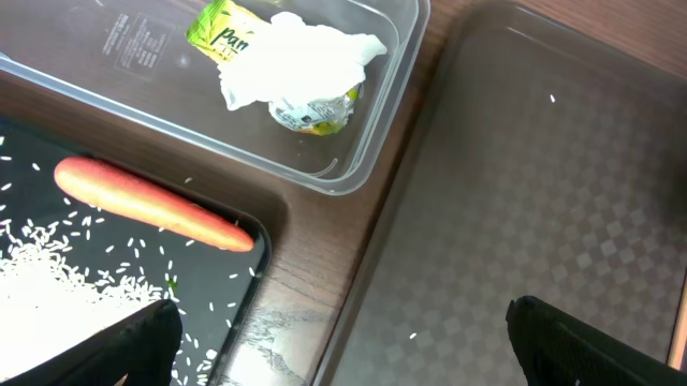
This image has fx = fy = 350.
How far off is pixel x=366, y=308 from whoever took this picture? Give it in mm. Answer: 267
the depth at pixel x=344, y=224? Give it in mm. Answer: 273
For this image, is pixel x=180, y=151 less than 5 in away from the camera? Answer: No.
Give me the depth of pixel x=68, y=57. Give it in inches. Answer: 10.4
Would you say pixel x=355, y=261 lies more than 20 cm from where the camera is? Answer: Yes.
